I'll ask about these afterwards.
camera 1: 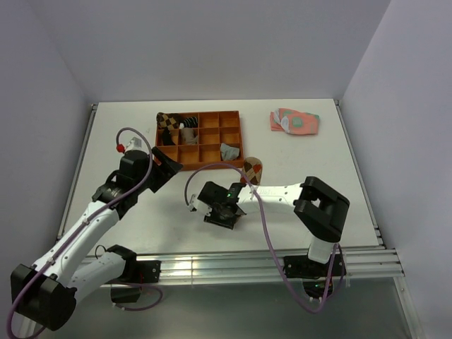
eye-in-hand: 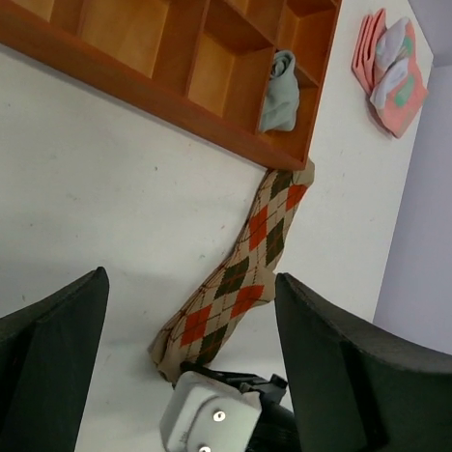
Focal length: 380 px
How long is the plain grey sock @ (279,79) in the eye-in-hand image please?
7.1 centimetres

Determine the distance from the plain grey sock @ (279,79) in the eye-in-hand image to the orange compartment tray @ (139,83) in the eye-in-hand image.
14.0 centimetres

